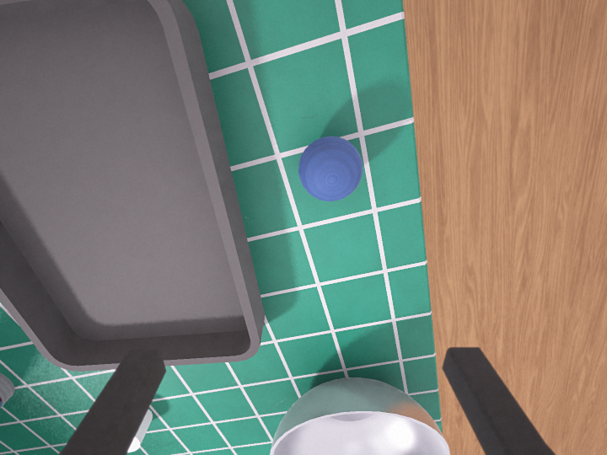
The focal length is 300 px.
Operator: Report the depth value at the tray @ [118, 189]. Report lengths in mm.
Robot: About 212 mm
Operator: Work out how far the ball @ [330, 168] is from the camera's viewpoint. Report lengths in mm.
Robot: About 166 mm
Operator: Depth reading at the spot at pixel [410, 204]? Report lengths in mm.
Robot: About 218 mm
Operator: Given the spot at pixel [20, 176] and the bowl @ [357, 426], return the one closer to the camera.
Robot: The spot at pixel [20, 176]
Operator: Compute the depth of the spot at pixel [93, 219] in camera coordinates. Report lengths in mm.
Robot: About 224 mm
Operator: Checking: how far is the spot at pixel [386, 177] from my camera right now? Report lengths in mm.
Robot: About 208 mm
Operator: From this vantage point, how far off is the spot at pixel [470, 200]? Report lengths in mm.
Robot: About 1163 mm
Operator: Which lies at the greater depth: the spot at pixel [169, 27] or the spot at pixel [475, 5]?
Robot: The spot at pixel [475, 5]
